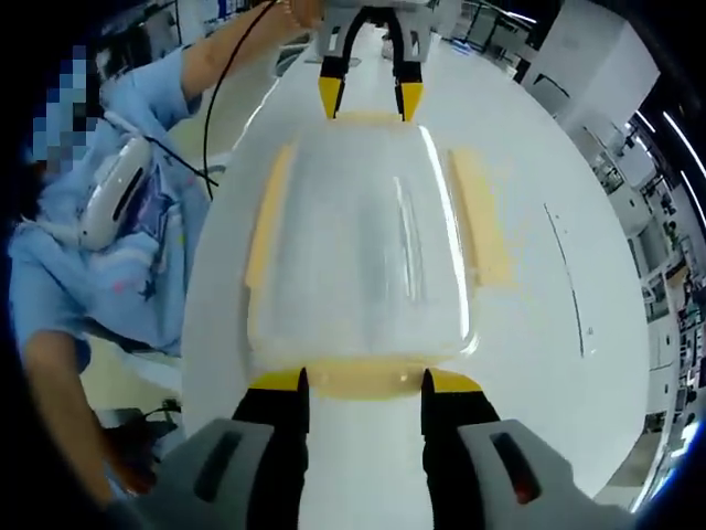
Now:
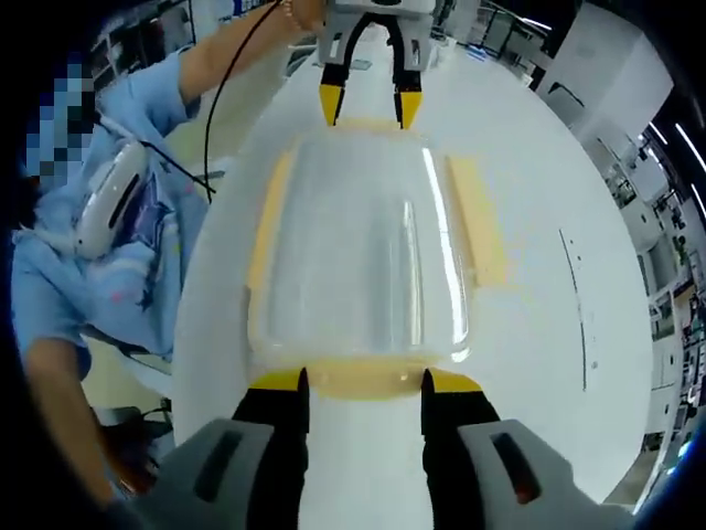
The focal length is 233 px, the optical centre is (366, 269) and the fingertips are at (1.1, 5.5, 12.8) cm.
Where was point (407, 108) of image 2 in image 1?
[408, 100]
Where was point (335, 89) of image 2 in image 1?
[335, 82]
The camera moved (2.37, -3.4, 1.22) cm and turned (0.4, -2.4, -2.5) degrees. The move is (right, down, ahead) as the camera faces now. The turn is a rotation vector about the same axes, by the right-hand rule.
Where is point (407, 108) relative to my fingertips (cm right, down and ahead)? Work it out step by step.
In image 1: (408, 100)
Lens distortion: too large to triangulate
Depth by eye ~ 18.0 cm
Right of the camera ~ 3.9 cm
Down from the camera ~ -15.2 cm
From the fingertips = (right, down, depth) - fingertips = (3.9, -15.2, 18.0) - (1.1, 5.5, 12.8) = (2.8, -20.7, 5.2) cm
Between the fingers? no
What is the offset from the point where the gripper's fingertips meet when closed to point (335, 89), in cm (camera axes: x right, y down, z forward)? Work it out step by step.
In image 1: (335, 82)
Lens distortion: too large to triangulate
Depth by eye ~ 16.6 cm
Right of the camera ~ -2.8 cm
Down from the camera ~ -16.4 cm
From the fingertips = (right, down, depth) - fingertips = (-2.8, -16.4, 16.6) - (1.1, 5.5, 12.8) = (-3.9, -21.9, 3.8) cm
Between the fingers? no
